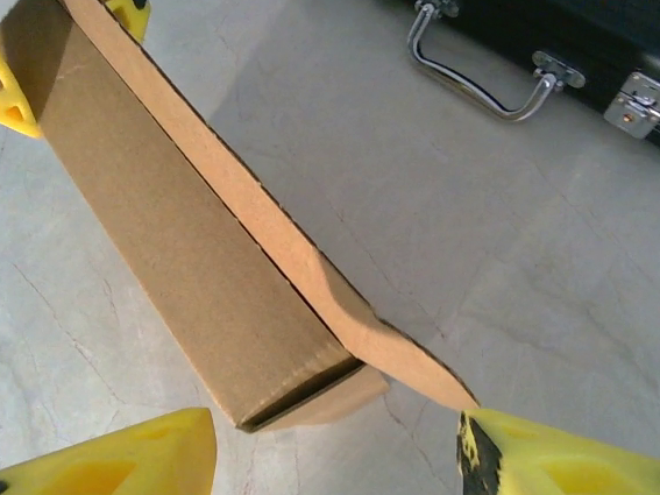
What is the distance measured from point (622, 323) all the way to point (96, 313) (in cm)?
32.1

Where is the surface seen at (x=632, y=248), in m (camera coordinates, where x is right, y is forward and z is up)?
(0.177, 0.266, -0.001)

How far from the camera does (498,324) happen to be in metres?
0.261

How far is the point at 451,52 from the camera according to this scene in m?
0.332

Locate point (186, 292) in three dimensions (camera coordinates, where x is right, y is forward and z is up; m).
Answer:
(-0.044, 0.140, -0.014)

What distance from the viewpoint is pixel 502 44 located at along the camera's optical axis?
30.4cm

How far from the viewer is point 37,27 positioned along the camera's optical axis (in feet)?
0.595

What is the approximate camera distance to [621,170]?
284 mm

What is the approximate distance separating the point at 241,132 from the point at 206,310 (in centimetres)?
22.4

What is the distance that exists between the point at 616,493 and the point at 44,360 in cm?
32.3

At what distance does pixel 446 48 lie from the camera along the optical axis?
13.14 inches

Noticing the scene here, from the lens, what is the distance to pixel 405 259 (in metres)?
0.283

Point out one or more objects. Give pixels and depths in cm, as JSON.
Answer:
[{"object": "metal handle", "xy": [480, 62], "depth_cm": 32.5}]

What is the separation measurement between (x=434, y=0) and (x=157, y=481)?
329 mm

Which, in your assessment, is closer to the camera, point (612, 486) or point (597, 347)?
point (612, 486)

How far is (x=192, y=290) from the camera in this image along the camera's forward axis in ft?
0.457

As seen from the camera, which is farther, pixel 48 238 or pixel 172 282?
pixel 48 238

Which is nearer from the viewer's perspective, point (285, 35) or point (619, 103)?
point (619, 103)
